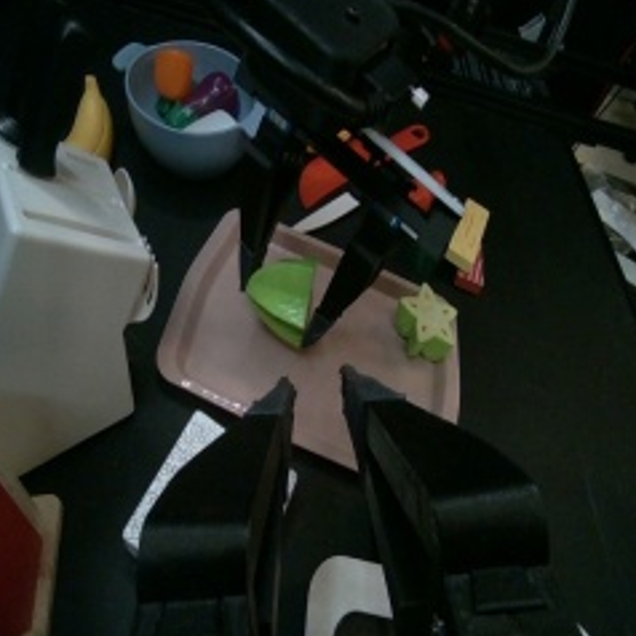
The estimated depth of the spot at pixel 148,295 from the camera is 21.5 cm.
The Euclidean distance from the spot at pixel 57,391 to the spot at pixel 148,295 measures 5.7 cm.
Between the spot at pixel 92,257 and the spot at pixel 490,279, the one more in the foreground is the spot at pixel 92,257.
Looking through the camera, the spot at pixel 94,212 is about 19.0 cm away.
The estimated depth of the spot at pixel 613,386 from the camera is 35.6 cm.
For the spot at pixel 57,391 versus the spot at pixel 452,535, closer to the camera is the spot at pixel 452,535.
